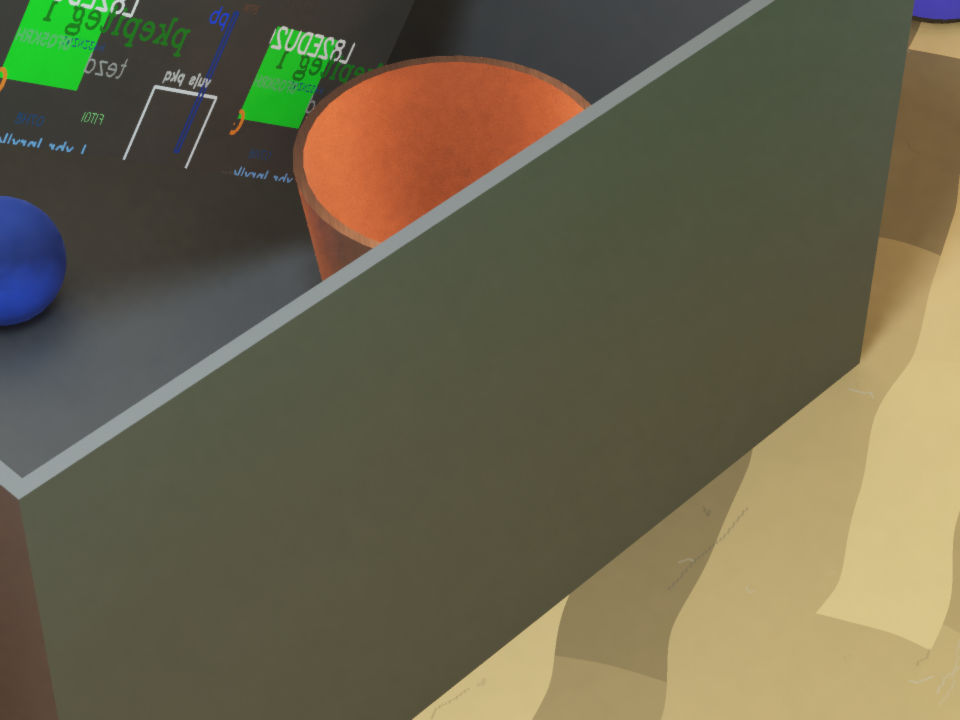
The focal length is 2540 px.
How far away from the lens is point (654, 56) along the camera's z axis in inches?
30.40

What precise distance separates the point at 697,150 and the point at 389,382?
0.356 ft

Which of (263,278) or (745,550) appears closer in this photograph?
(745,550)

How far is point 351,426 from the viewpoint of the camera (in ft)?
1.93

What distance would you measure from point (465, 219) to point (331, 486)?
71mm

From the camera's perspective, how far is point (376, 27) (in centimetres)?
75.0

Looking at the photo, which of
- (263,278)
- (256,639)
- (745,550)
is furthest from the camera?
(263,278)

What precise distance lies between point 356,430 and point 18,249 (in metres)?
0.21

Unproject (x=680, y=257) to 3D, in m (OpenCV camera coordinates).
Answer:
(0.052, -0.027, 0.664)

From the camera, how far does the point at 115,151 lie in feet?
2.24

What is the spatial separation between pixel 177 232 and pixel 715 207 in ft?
0.73

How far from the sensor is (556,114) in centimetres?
73.5

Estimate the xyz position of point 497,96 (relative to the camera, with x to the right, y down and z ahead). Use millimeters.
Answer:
(5, -77, 744)

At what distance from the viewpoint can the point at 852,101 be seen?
691 millimetres

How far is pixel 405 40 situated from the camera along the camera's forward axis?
0.86 meters

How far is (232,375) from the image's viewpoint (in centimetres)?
54.3

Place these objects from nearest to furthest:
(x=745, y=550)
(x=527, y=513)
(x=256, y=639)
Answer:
(x=256, y=639), (x=527, y=513), (x=745, y=550)

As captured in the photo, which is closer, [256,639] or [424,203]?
[256,639]

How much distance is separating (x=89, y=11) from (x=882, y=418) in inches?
10.73

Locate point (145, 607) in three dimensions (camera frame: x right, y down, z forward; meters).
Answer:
(-0.074, 0.055, 0.563)

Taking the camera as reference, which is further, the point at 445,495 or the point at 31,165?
the point at 31,165

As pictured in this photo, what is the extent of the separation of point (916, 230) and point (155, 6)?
11.15 inches

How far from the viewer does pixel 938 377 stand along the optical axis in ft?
2.56
